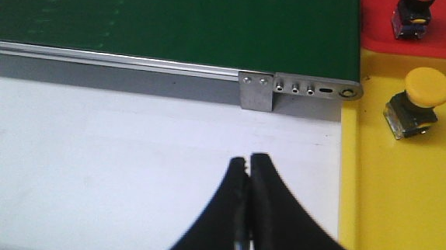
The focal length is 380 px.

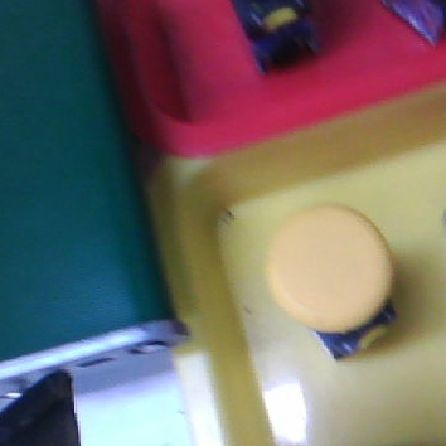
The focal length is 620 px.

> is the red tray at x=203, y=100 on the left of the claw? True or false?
True.
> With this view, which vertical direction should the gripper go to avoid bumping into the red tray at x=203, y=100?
Down.
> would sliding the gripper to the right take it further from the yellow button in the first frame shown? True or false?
False.
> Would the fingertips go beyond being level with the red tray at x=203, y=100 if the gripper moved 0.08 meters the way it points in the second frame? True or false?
False.
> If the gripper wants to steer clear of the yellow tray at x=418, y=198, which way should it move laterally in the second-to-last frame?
Left.
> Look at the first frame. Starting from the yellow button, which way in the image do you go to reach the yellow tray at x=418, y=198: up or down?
Down.
